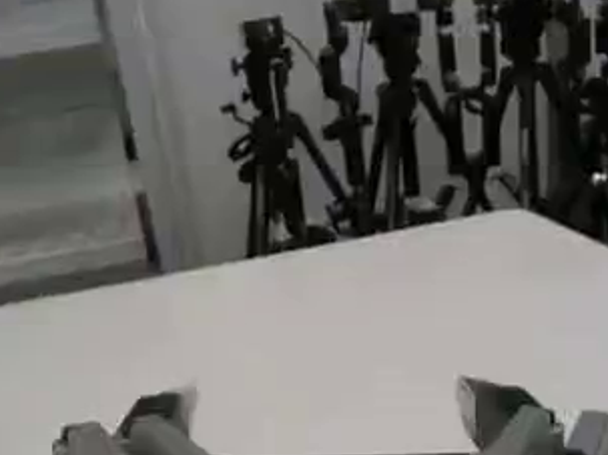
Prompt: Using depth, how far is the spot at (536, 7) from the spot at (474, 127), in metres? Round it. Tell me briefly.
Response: The real-world distance between the spot at (536, 7) and the spot at (474, 127) is approximately 0.3 m.

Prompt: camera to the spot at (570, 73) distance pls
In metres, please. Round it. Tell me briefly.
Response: The spot at (570, 73) has a depth from the camera of 1.3 m.

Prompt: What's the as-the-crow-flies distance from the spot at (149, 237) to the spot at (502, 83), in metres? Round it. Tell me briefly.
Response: The real-world distance between the spot at (149, 237) and the spot at (502, 83) is approximately 0.8 m.

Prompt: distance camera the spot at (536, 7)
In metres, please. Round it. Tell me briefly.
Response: The distance between the lens and the spot at (536, 7) is 1.3 m.

